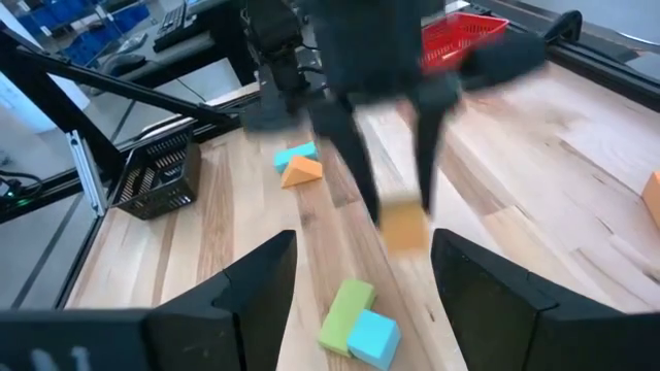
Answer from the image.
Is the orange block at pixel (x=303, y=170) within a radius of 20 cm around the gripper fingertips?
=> No.
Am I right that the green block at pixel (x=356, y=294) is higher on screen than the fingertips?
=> No.
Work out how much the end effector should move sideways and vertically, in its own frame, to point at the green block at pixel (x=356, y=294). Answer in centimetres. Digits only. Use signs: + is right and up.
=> (+0.8, -13.4)
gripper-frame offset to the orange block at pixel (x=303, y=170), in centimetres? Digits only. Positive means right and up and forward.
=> (-5.2, -7.8, +32.4)
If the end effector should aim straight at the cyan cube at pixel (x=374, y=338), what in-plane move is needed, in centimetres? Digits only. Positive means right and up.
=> (+1.9, -13.6)
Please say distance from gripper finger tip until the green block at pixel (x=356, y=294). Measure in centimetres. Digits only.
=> 19.7
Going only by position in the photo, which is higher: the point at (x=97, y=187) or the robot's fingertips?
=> The point at (x=97, y=187).
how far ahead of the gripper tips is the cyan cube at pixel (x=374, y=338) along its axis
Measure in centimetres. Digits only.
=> 9.7
